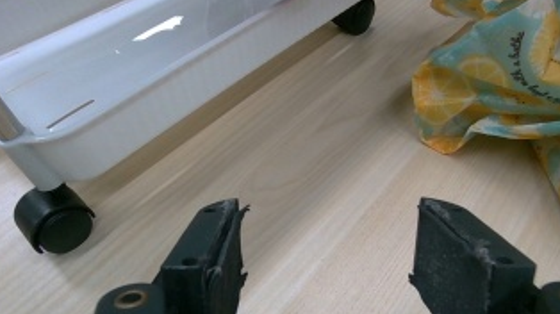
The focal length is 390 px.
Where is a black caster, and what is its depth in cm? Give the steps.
Location: (54, 216)
Endpoints: (28, 192), (76, 245)
Size in pixels = sqrt((76 - 28)^2 + (245 - 192)^2) = 72 px
True size ≈ 4.0 cm
Depth = focal length * true size / size in pixels = 390 * 4.0 / 72 = 21.7 cm
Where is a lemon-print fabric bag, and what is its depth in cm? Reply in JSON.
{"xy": [551, 74], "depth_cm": 20.5}
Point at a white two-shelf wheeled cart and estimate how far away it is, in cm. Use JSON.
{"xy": [79, 66], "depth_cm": 30.1}
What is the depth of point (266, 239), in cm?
23.3
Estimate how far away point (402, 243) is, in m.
0.227
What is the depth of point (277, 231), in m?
0.237
